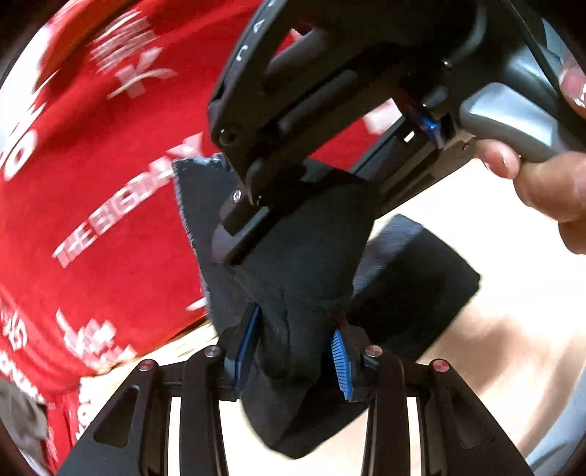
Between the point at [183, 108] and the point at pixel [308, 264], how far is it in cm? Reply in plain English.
I get 28.7 centimetres.
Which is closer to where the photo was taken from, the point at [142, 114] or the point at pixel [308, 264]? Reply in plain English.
The point at pixel [308, 264], by the look of it.
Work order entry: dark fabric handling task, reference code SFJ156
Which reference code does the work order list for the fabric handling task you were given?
SFJ156
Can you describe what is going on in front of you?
A piece of dark fabric is bunched up and held above a pale surface, with my jaws at the bottom of the view and another black gripping device reaching in from above. A person's fingers are visible on that device at the upper right. Red material with white printing fills the left side.
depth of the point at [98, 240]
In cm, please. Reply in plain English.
It's about 24.4 centimetres away.
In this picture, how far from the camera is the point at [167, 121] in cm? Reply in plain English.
The camera is 23.5 centimetres from the point at [167, 121].
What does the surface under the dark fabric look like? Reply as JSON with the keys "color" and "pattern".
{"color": "cream", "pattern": "plain"}
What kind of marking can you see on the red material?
It is printed with white lettering and characters.
